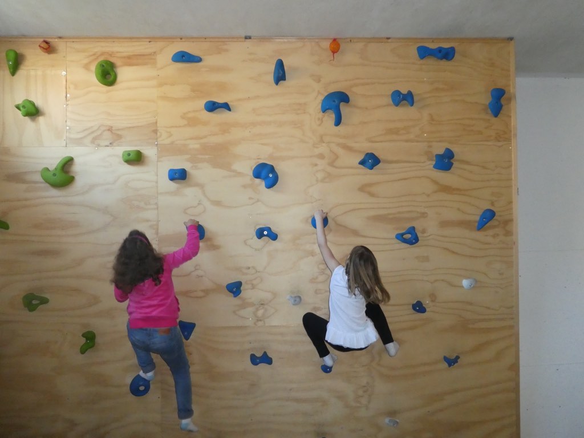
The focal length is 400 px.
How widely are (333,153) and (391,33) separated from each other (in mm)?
798

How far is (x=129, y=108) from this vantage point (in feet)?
7.76

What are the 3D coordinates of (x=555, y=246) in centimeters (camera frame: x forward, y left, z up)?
(287, -190, -20)

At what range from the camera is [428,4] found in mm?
2092

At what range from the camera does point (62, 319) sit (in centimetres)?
234

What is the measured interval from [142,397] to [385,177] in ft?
6.43

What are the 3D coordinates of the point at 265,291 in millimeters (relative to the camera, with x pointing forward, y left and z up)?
(2371, 158, -433)

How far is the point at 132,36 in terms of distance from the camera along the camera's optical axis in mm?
2377

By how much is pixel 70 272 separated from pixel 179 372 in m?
0.88

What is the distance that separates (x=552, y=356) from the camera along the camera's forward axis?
2.86m

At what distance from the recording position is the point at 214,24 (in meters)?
2.24

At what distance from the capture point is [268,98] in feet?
7.84

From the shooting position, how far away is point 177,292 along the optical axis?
2352 millimetres

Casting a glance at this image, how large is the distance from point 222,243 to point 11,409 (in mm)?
1576

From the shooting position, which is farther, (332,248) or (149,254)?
(332,248)

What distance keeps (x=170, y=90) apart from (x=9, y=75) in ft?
3.17

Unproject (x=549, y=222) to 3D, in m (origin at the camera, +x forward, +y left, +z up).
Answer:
(2.87, -1.86, -0.03)

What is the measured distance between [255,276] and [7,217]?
1501mm

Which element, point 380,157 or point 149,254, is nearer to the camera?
point 149,254

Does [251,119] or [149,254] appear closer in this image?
[149,254]

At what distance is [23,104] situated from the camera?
230cm
